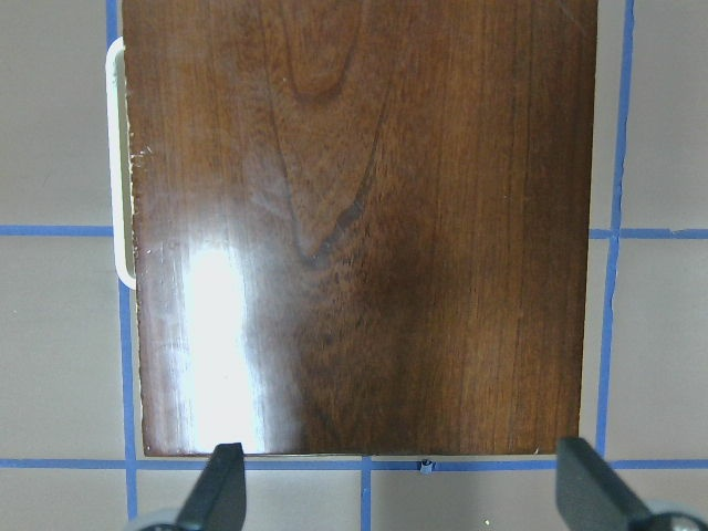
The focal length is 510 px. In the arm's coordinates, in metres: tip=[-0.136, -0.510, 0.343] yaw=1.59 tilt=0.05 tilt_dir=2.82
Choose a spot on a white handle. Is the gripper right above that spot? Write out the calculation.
White handle: at (116, 143)
Where the gripper would land: (376, 352)
Error right in the picture ≈ -0.168 m
Error up in the picture ≈ 0.131 m
Picture right, in the arm's axes = (cos(yaw), sin(yaw)) = (cos(1.59), sin(1.59)) = (-0.019, 1.000)
Picture up, in the arm's axes = (-sin(yaw), cos(yaw)) = (-1.000, -0.019)
Move = error right · picture right + error up · picture up = -0.168 · (-0.019, 1.000) + 0.131 · (-1.000, -0.019) = (-0.128, -0.170) m
Goal = tip + move = (-0.136, -0.510) + (-0.128, -0.170) = (-0.264, -0.680) m
Length of the move = √((-0.128)² + (-0.170)²) = 0.213 m
Lined up (within 0.02 m)? 0.213 ≥ 0.02, so no
